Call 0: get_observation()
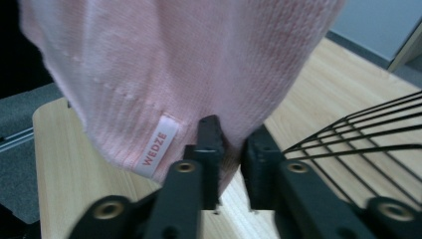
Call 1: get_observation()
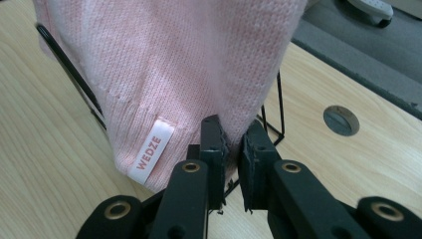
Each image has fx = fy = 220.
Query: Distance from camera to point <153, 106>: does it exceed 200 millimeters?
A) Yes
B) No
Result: B
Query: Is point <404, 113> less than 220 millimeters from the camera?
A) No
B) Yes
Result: A
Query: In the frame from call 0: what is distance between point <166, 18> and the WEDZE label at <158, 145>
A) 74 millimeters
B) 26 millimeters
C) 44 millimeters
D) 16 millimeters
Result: A
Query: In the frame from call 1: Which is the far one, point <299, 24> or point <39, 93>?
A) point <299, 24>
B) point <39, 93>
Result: A
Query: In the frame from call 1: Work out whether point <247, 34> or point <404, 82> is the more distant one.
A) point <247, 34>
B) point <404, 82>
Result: B
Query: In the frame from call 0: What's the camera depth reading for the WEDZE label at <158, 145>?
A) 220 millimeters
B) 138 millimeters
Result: B
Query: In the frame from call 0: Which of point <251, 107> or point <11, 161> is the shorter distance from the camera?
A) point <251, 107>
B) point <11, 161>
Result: A
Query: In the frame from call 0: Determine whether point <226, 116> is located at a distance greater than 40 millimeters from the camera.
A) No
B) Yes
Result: B
